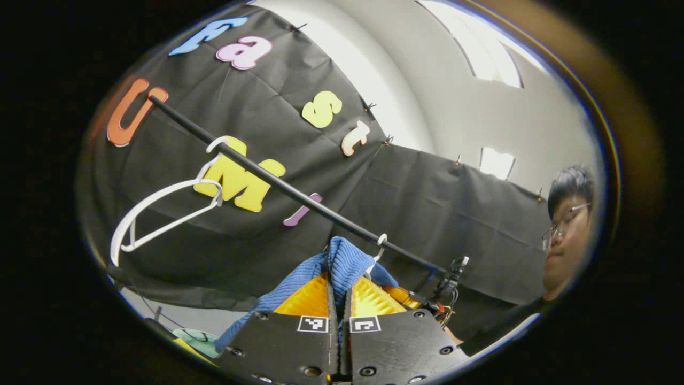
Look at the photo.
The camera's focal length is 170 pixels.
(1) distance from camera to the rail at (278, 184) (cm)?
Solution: 22.6
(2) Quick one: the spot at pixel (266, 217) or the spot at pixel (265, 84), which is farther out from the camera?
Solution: spot at pixel (266, 217)
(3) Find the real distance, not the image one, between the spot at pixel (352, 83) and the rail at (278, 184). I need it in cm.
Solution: 87.0
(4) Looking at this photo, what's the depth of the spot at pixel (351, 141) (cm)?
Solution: 95.3
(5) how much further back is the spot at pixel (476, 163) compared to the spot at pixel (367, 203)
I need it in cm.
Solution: 108.0
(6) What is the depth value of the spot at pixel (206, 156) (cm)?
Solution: 47.2
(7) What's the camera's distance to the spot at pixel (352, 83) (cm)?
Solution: 75.2
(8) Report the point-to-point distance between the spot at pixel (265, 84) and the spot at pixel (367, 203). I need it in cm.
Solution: 91.0
